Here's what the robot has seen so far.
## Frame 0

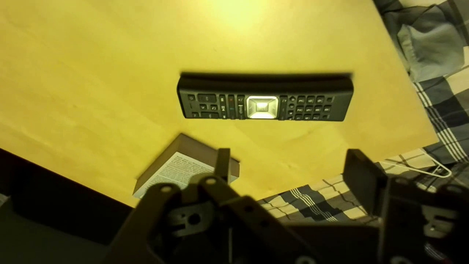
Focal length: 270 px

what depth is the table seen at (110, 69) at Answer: Approx. 30.0 centimeters
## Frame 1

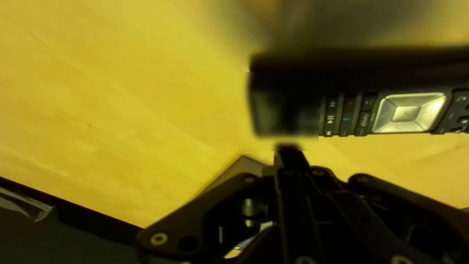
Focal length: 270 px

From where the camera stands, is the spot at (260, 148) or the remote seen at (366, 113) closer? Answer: The remote seen at (366, 113)
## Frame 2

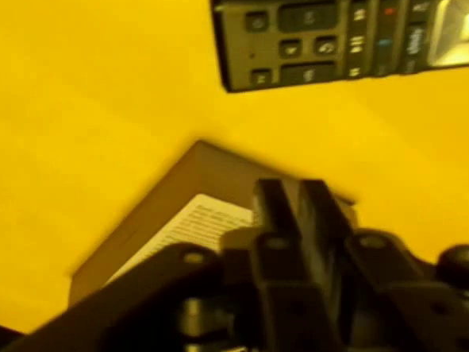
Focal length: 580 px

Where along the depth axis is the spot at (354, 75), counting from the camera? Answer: Approx. 22.3 centimeters
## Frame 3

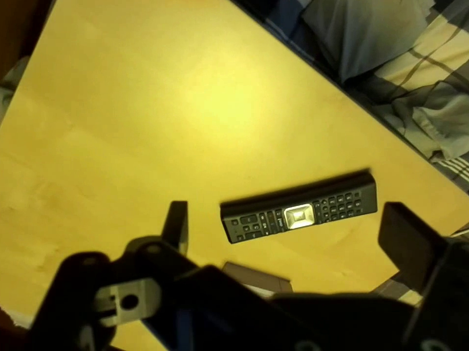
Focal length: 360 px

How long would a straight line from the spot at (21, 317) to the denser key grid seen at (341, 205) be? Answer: Approx. 52.9 centimeters
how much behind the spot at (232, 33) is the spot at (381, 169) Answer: Approx. 9.5 centimeters
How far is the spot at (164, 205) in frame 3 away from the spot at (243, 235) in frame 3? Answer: Approx. 10.7 centimeters
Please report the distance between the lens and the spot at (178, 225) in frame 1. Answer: Approx. 9.1 centimeters
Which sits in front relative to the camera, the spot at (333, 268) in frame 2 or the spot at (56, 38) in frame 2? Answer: The spot at (333, 268) in frame 2
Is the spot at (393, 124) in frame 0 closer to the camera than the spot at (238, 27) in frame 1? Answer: No
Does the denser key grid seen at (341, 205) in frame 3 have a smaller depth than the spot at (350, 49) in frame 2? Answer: No
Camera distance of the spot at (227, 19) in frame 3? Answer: Approx. 33.8 centimeters
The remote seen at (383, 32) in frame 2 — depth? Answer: Approx. 20.7 centimeters
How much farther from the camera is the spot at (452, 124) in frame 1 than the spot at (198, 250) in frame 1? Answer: Approx. 7.4 centimeters
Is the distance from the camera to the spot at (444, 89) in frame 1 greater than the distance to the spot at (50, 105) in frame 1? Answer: No
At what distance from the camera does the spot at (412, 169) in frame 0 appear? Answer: Approx. 103.5 centimeters
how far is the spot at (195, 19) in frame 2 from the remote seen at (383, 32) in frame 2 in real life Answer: Approx. 7.1 centimeters
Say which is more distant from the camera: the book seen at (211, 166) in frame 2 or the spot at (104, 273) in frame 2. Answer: The spot at (104, 273) in frame 2
